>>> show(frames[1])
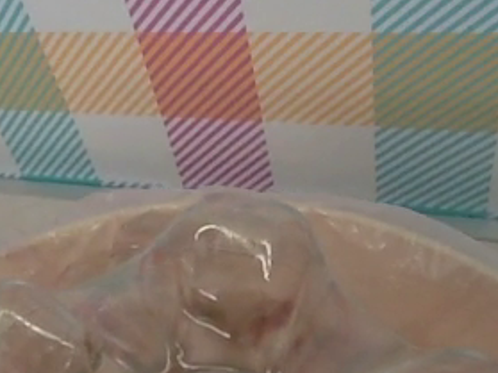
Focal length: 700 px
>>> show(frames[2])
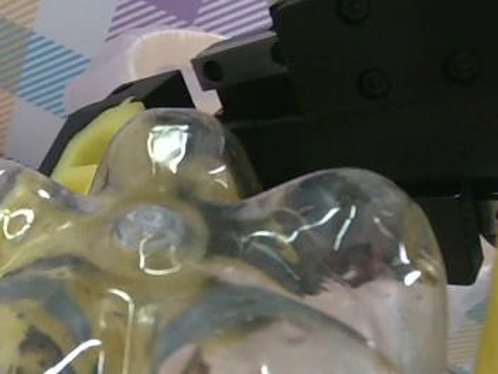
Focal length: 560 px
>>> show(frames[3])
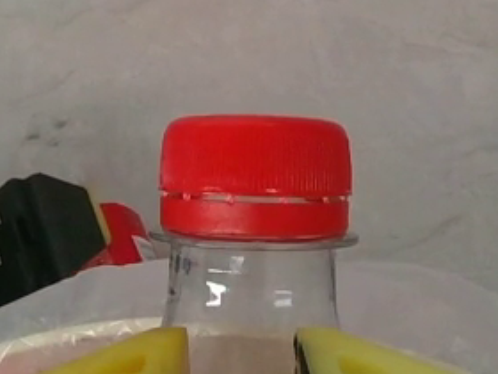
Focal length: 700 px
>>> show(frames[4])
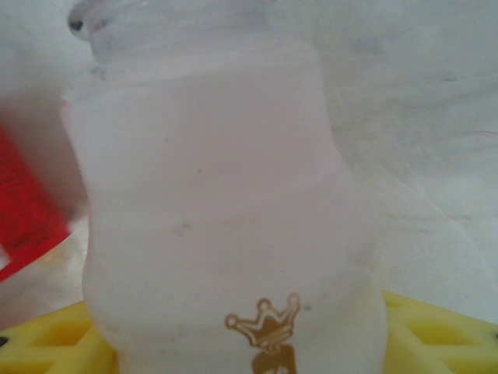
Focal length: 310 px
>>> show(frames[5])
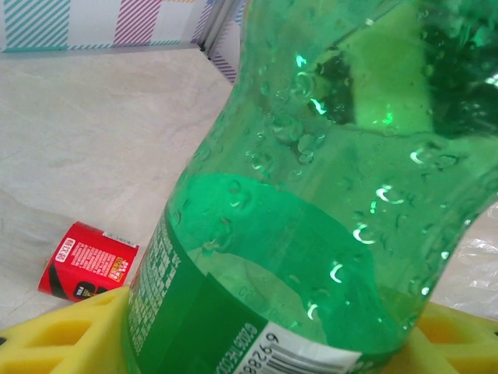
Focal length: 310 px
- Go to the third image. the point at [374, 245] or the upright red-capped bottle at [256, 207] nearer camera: upright red-capped bottle at [256, 207]
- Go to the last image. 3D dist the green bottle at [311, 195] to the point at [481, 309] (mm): 242
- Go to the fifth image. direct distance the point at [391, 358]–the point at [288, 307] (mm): 28
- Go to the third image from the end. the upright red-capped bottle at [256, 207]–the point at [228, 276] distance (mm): 11
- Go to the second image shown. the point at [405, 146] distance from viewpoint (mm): 121
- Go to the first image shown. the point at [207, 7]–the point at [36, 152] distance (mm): 264
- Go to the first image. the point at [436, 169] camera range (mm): 562
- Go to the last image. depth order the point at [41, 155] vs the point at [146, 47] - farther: point at [146, 47]
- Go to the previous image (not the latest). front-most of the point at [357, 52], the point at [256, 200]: point at [256, 200]
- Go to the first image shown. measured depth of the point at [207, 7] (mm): 492
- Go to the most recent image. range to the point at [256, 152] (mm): 62
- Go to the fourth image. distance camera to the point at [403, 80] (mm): 117
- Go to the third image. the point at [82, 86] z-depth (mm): 598
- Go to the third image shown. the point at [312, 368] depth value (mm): 81
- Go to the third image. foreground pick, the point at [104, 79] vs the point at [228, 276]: point at [228, 276]
